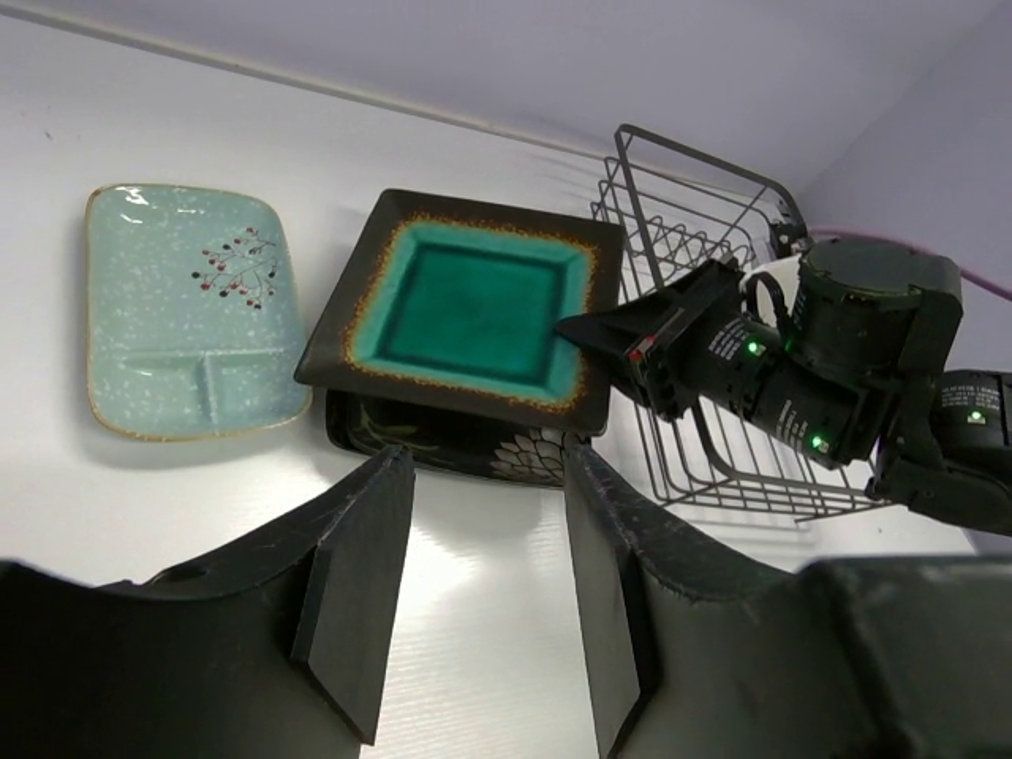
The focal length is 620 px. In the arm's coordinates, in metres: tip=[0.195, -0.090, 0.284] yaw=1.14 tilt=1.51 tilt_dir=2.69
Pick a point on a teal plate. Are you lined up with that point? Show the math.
Teal plate: pixel (195, 324)
Where the gripper would land, going straight down: (309, 669)
Offset right in the picture ~ -0.119 m
Offset up in the picture ~ 0.211 m
Picture right, in the arm's axes = (cos(yaw), sin(yaw)) = (cos(1.14), sin(1.14)) = (0.418, 0.909)
Picture up, in the arm's axes = (-sin(yaw), cos(yaw)) = (-0.909, 0.418)
Move = offset right * picture right + offset up * picture up = -0.119 * (0.418, 0.909) + 0.211 * (-0.909, 0.418) = (-0.242, -0.020) m
Target = tip + move = (0.195, -0.090) + (-0.242, -0.020) = (-0.047, -0.110) m
Distance to move = sqrt((-0.242)**2 + (-0.020)**2) = 0.243 m
Lined up (within 0.02 m)? 0.243 >= 0.02, so no
